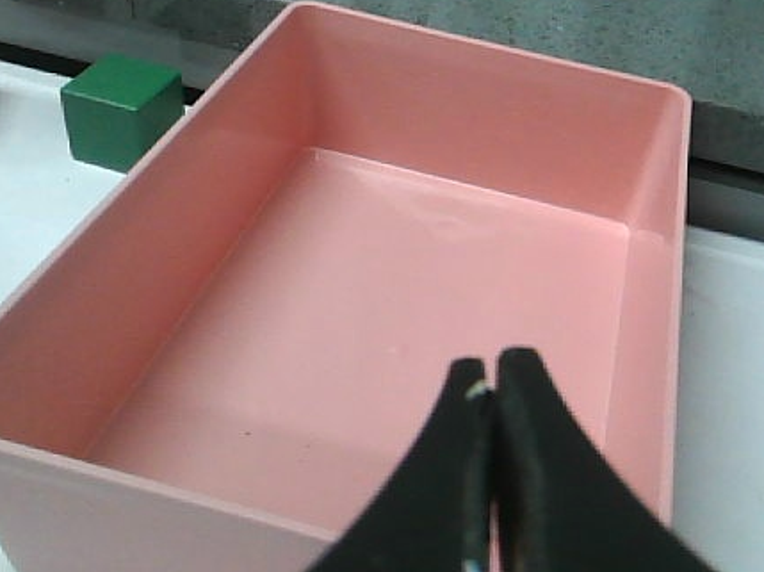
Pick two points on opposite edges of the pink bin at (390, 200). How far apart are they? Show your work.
Real size ≈ 24.8 cm
Edges: (6, 303), (676, 335)
Apparent size = sqrt((676 - 6)^2 + (335 - 303)^2) = 671 px
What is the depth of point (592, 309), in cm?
48.3
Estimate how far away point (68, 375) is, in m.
0.345
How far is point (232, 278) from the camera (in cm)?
46.0
